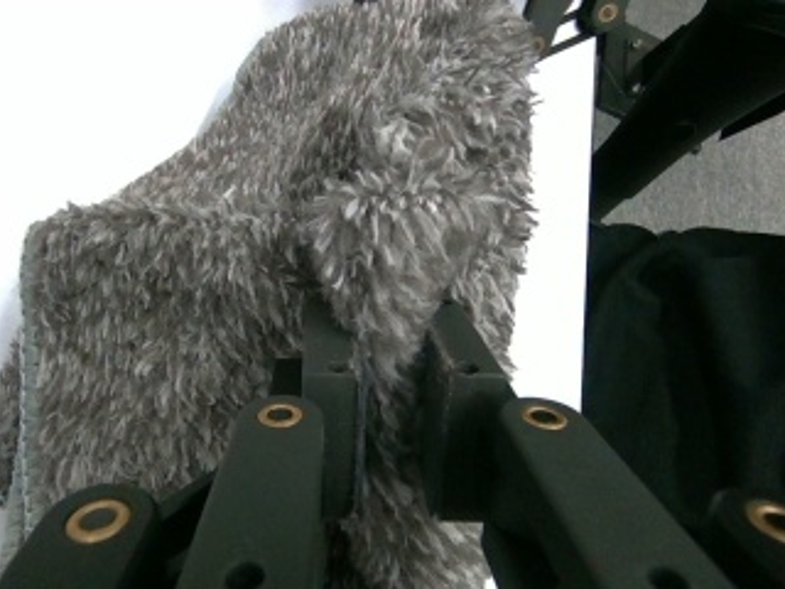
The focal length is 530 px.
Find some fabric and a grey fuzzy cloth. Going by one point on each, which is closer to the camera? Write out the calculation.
Fabric: at (719, 325), depth ≈ 29.0 cm
Grey fuzzy cloth: at (344, 190), depth ≈ 9.2 cm
Comparison: 9.2 < 29.0
Closer: grey fuzzy cloth
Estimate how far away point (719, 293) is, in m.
0.301
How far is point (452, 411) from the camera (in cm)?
7.7
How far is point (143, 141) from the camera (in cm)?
18.7
